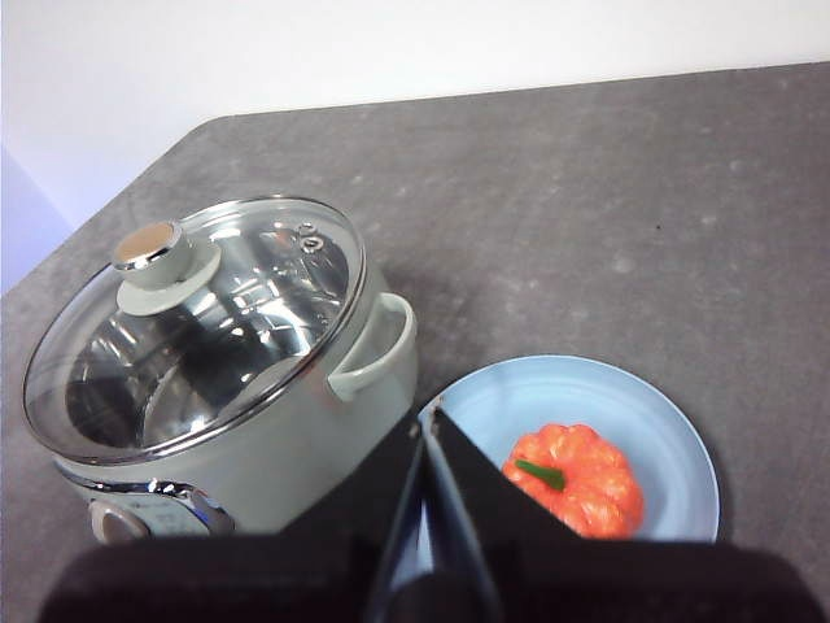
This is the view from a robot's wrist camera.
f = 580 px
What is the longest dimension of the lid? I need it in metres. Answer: 0.23 metres or so.
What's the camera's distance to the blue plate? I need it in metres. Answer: About 0.43 metres from the camera.
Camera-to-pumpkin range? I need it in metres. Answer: It's roughly 0.33 metres from the lens.
